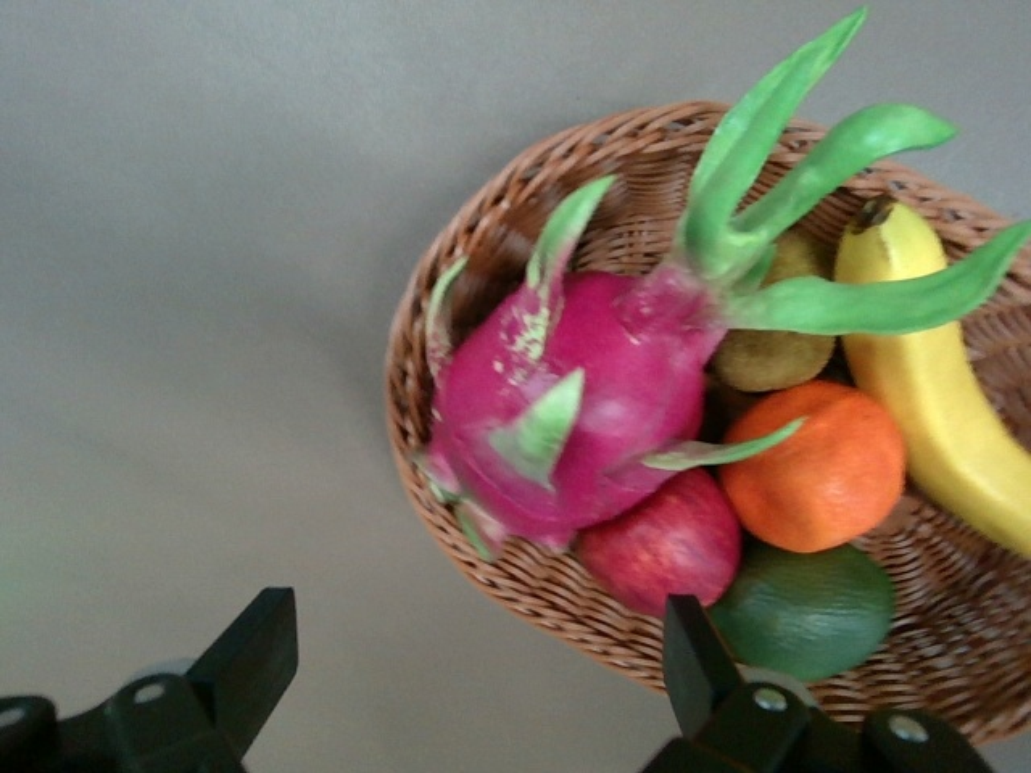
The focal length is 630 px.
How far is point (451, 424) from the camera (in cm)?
23.6
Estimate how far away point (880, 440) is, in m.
0.252
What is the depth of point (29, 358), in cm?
35.9
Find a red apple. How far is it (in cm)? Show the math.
Position in the image: (674, 543)
Edge pixels: (607, 590), (734, 515)
Apparent size = √((734 - 607)² + (590 - 515)²) = 147 px
Actual size ≈ 6.4 cm
Depth = focal length × actual size / apparent size = 630 × 6.4 / 147 = 27.4 cm
